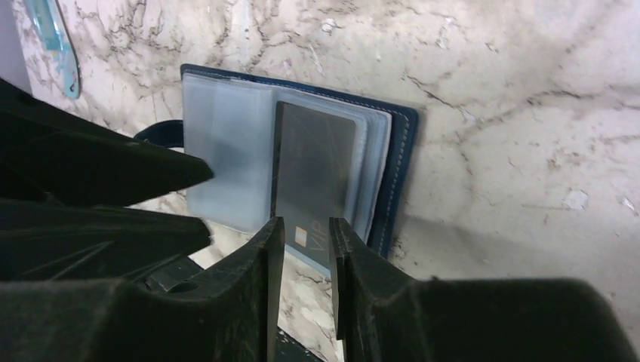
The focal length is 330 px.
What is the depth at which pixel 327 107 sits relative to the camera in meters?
0.160

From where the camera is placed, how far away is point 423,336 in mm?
33

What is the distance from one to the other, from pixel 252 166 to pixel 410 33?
114 millimetres

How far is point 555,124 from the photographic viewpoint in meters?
0.115

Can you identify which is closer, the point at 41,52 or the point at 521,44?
the point at 521,44

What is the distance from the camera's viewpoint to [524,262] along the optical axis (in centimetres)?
13.3

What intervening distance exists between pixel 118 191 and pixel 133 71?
0.185 m

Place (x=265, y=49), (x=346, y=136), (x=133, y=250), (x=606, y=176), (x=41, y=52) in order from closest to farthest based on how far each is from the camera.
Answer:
(x=606, y=176), (x=133, y=250), (x=346, y=136), (x=265, y=49), (x=41, y=52)

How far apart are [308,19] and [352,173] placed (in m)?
0.083

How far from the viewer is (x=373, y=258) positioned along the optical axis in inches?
3.73

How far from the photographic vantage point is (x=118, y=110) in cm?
33.5

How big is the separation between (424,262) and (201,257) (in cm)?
22.0

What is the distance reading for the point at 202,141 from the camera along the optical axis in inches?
8.11

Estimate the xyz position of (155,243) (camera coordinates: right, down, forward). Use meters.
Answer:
(-0.068, 0.025, 0.132)

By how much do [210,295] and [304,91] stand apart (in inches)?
5.14

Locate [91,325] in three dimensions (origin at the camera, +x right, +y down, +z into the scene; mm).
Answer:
(-22, 14, 31)

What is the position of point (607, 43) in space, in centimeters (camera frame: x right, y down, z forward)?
(9.0, -4.4, 10.2)

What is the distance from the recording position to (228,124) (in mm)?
196

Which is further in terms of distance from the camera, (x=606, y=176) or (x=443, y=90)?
(x=443, y=90)

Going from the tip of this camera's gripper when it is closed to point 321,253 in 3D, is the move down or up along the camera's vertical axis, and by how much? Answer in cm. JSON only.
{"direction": "down", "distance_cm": 2.2}

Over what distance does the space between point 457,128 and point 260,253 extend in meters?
0.095

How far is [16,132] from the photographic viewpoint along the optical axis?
0.430 ft

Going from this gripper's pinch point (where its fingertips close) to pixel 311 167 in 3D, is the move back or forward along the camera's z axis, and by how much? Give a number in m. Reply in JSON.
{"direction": "forward", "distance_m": 0.025}

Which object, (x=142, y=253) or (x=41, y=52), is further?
(x=41, y=52)

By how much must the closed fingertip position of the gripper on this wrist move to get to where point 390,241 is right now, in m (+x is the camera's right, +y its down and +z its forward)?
(0.042, 0.012, 0.020)

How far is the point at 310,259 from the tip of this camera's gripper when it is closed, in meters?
0.051

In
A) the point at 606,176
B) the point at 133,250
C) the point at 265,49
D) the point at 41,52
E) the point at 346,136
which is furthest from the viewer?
the point at 41,52
